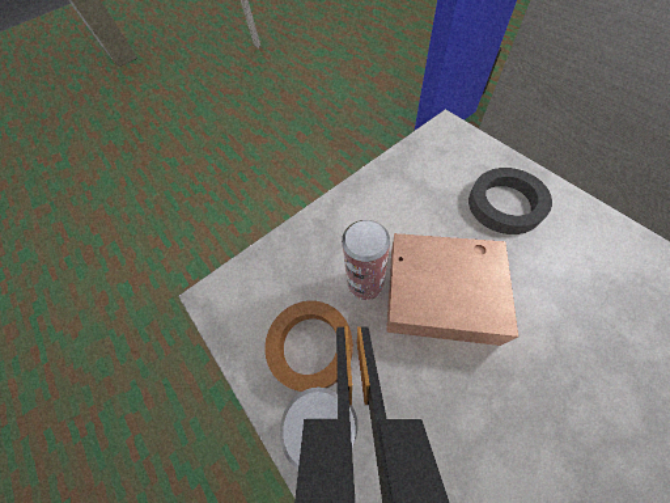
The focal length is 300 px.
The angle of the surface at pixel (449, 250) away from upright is 90 deg.
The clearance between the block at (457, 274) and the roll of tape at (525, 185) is 5cm.
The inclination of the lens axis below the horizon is 62 deg.
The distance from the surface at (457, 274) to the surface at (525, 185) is 22cm.
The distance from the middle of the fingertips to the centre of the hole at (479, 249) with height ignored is 23cm.
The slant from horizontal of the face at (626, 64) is 90 deg.
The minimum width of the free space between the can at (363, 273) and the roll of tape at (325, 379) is 3cm.
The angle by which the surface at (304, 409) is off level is 0 deg.
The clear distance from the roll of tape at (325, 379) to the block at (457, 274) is 5cm.
